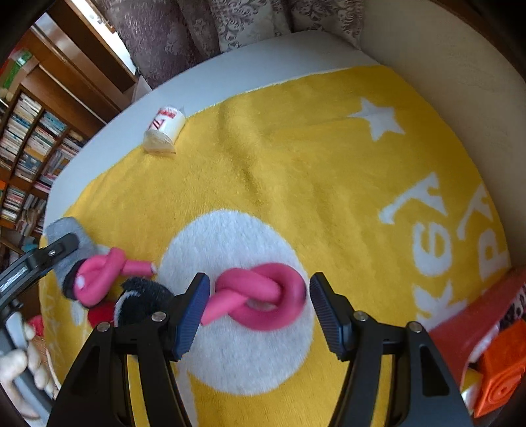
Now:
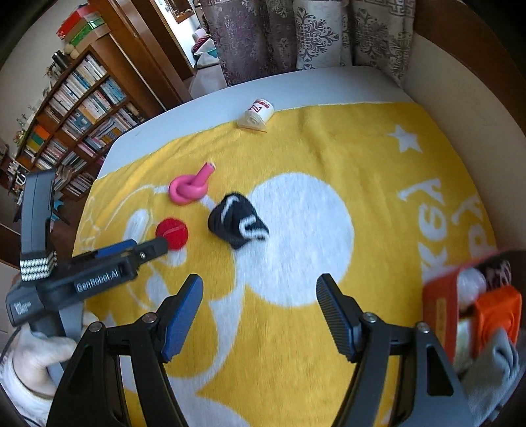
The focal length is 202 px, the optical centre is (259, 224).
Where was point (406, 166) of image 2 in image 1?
[386, 163]
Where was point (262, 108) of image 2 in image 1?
[166, 121]
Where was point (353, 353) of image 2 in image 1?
on the gripper
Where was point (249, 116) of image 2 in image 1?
[152, 136]
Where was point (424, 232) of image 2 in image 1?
[422, 268]
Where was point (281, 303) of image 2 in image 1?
[232, 392]
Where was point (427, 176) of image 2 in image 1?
[418, 173]
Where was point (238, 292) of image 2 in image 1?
[182, 379]
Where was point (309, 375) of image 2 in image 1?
out of view
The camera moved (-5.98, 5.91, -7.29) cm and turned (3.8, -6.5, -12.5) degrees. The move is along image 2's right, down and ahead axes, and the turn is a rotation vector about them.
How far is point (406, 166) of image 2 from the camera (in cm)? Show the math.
In image 1: (386, 163)
Lens distortion: too large to triangulate
Depth by eye ≈ 20.5 cm
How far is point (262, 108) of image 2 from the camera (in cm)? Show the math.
In image 1: (166, 121)
Lens distortion: too large to triangulate
Depth by eye ≈ 27.1 cm
